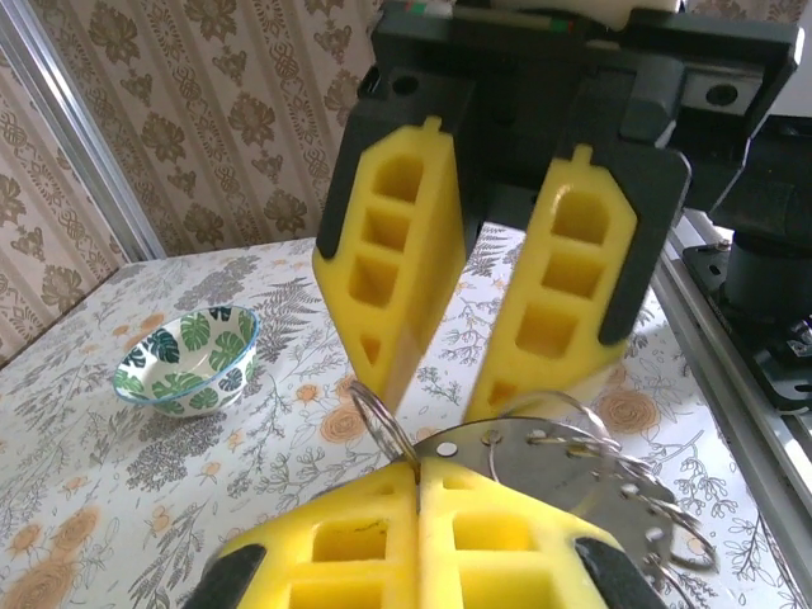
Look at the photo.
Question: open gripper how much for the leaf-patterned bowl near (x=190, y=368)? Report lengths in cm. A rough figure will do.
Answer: Somewhere near 12 cm.

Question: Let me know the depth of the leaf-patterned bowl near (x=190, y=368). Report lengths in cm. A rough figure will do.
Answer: Maybe 46 cm.

